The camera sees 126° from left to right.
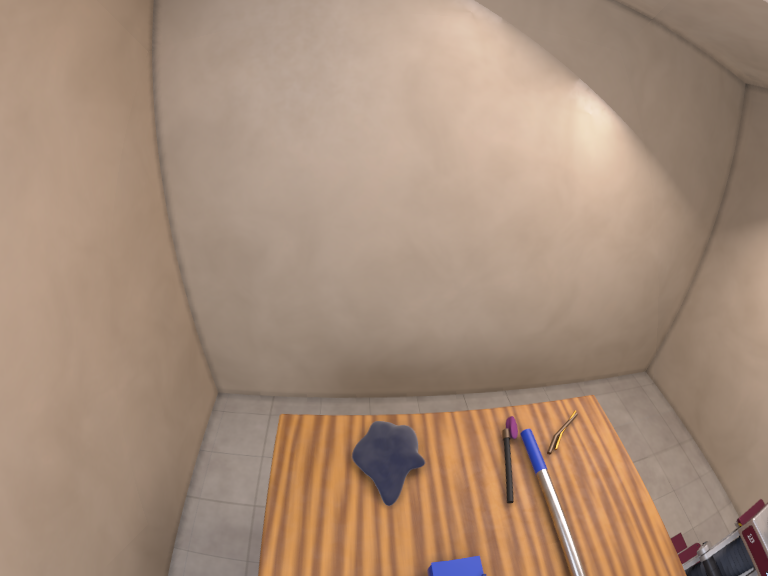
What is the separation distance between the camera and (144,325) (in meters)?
1.207

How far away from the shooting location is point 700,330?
173.9 centimetres

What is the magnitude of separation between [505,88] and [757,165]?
1.796 m

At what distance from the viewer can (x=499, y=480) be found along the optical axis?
2.926 feet

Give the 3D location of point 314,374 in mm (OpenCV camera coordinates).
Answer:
(-402, 501, 1955)

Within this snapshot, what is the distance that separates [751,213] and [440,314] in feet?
7.027

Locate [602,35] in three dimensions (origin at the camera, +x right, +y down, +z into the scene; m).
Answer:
(0.981, -1.134, 1.060)

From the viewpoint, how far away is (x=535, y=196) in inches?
58.11

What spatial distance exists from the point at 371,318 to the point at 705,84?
93.36 inches

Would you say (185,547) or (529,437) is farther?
(185,547)

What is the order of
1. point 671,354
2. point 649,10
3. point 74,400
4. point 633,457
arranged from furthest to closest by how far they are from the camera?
point 671,354 → point 633,457 → point 649,10 → point 74,400

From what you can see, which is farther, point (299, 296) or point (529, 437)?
point (299, 296)

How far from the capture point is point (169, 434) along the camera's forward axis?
4.349 feet

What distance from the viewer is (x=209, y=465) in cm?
155.4

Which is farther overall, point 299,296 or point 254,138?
point 299,296

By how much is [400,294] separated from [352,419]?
2.498ft

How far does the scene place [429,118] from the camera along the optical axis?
1276mm

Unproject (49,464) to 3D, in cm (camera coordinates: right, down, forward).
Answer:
(-93.7, 49.4, 56.4)

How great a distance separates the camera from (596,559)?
2.062 ft

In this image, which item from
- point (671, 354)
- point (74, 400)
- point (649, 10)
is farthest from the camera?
point (671, 354)

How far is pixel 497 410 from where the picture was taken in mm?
1130

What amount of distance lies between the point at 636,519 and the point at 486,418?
639mm

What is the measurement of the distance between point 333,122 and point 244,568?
6.393ft
